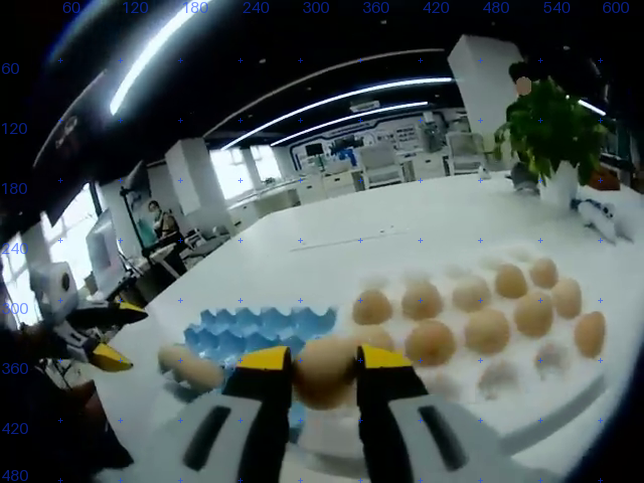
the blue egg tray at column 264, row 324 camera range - 25 cm
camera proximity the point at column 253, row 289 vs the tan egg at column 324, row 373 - the tan egg at column 324, row 373
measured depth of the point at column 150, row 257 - 154 cm
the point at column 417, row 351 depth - 14 cm
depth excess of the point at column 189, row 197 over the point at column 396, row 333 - 347 cm
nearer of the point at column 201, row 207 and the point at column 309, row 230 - the point at column 309, row 230
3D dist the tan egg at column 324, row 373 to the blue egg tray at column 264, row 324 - 18 cm
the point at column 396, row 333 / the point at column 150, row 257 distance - 223 cm
